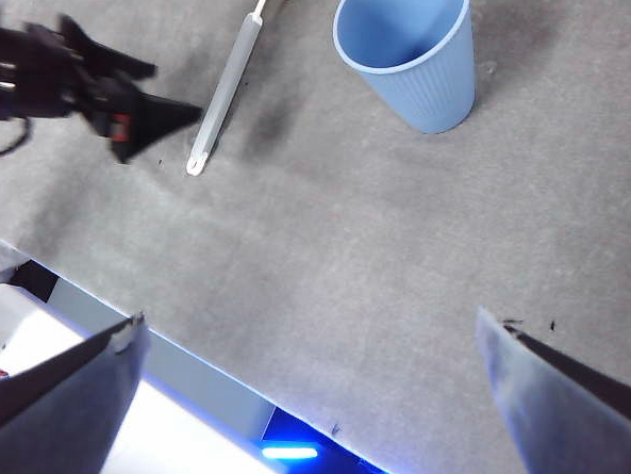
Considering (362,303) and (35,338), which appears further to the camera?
(35,338)

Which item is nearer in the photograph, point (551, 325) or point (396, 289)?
point (551, 325)

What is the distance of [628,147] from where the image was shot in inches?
12.16

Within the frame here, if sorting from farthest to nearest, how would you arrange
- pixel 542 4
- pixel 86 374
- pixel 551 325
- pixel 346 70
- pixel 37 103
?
pixel 346 70 > pixel 542 4 > pixel 37 103 > pixel 551 325 > pixel 86 374

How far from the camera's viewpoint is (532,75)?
34.9cm

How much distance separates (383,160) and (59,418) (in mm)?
327

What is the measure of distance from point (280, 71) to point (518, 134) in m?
0.229

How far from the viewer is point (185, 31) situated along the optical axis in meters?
0.534

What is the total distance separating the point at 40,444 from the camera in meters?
0.084

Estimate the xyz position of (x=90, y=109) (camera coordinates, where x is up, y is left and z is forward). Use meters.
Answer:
(0.091, 0.160, 0.345)

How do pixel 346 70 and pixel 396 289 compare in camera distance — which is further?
pixel 346 70

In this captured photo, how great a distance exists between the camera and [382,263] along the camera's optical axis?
36.3 centimetres

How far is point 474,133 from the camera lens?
0.357 meters

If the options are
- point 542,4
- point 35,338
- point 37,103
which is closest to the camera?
point 37,103

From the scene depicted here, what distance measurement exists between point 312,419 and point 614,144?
0.921ft

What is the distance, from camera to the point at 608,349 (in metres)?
0.286

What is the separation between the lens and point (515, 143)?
34.2 cm

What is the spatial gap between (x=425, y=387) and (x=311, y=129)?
23.4cm

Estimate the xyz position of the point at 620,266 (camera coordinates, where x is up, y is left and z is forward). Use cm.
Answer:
(-1.8, -18.7, 29.4)

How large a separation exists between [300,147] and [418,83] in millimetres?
155

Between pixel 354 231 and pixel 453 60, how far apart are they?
5.83 inches

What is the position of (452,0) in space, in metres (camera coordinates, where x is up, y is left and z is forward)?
(0.148, -0.086, 0.300)

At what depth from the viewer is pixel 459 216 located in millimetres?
346
